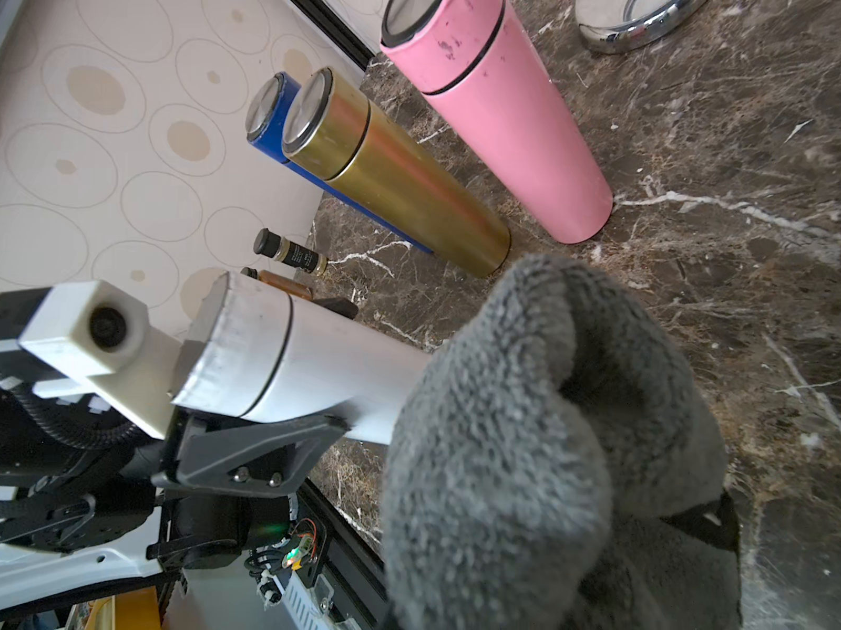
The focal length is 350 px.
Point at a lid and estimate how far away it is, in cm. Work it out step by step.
Location: (263, 103)
Endpoints: (248, 140), (274, 76)
Size in the image = sqrt((274 - 248)^2 + (140 - 76)^2) = 69 px
True size ≈ 5.5 cm
Distance = focal length * true size / size in the image = 350 * 5.5 / 69 = 27.9 cm
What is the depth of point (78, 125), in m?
0.498
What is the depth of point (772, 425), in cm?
21.7
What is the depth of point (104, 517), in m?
0.245
